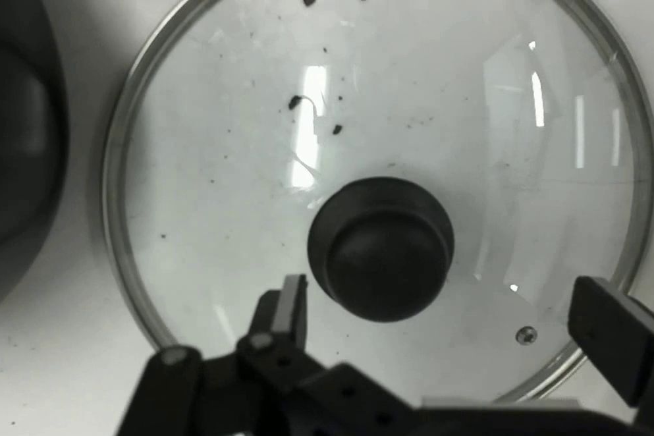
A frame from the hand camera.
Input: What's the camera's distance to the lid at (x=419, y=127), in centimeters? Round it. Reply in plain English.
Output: The depth of the lid at (x=419, y=127) is 22 centimeters.
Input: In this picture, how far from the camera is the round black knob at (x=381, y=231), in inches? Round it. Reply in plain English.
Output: From the lens, the round black knob at (x=381, y=231) is about 8 inches away.
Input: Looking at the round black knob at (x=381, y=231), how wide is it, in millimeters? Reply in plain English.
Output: The estimated width of the round black knob at (x=381, y=231) is 64 millimeters.
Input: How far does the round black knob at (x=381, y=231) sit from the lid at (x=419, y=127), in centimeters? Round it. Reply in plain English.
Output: Between the lid at (x=419, y=127) and the round black knob at (x=381, y=231), the distance is 6 centimeters.
